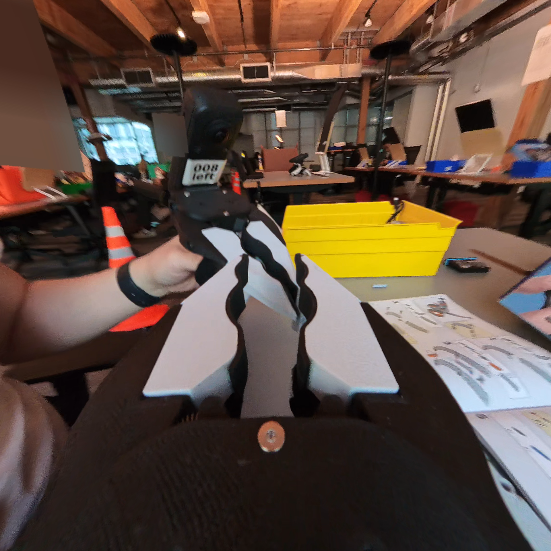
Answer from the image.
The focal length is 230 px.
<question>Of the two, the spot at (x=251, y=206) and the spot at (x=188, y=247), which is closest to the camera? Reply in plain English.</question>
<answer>The spot at (x=188, y=247), I think.</answer>
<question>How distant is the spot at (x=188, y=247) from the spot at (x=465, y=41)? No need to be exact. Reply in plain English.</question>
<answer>It comes to 262in.</answer>
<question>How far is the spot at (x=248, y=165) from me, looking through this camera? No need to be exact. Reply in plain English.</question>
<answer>Roughly 115in.</answer>
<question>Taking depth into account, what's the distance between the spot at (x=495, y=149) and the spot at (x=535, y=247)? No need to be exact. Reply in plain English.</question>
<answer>80in or so.</answer>
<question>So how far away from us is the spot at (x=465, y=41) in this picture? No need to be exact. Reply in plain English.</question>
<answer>About 162in.</answer>
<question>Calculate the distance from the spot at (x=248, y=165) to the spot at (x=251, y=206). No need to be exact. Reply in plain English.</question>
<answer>The distance is about 118in.</answer>
